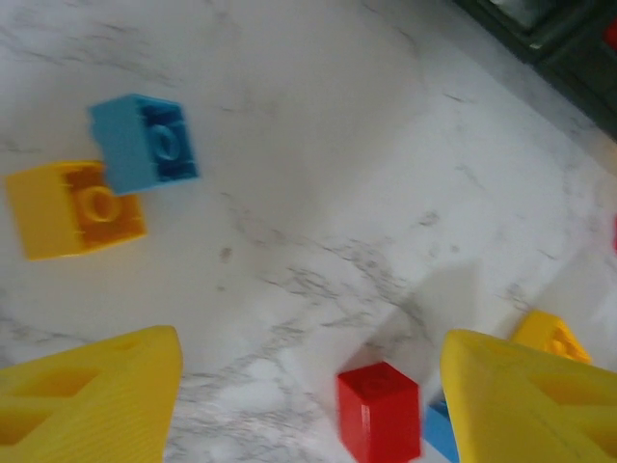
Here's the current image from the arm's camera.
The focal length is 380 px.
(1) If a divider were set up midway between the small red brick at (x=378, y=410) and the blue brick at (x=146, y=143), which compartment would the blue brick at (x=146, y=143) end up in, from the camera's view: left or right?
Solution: left
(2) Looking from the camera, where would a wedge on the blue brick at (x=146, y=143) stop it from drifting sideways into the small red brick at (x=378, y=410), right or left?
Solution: right
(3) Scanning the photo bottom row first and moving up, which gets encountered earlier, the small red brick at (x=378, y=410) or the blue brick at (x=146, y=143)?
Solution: the small red brick
